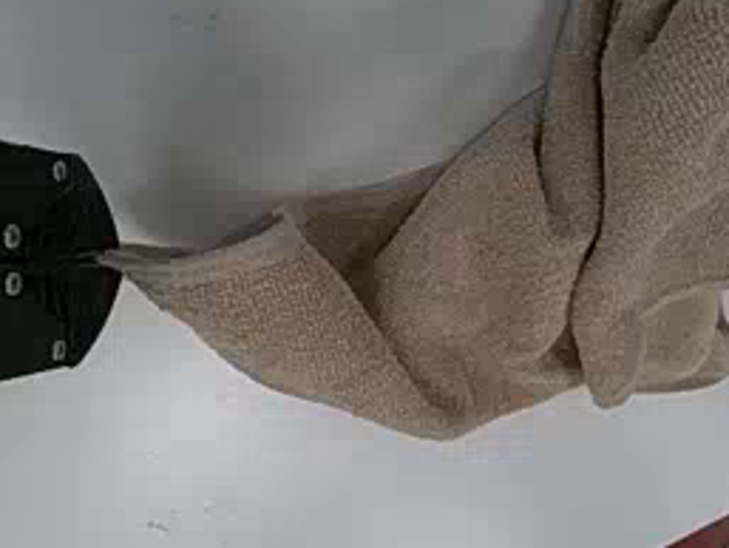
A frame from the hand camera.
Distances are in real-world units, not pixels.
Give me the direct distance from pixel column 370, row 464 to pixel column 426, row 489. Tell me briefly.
approx 0.051 meters
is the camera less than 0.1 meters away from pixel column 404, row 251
no
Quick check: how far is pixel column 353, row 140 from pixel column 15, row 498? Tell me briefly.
Roughly 0.239 meters in a straight line.
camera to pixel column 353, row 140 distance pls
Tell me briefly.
Its depth is about 0.243 meters.
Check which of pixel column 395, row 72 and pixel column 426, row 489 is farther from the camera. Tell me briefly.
Pixel column 426, row 489 is further.
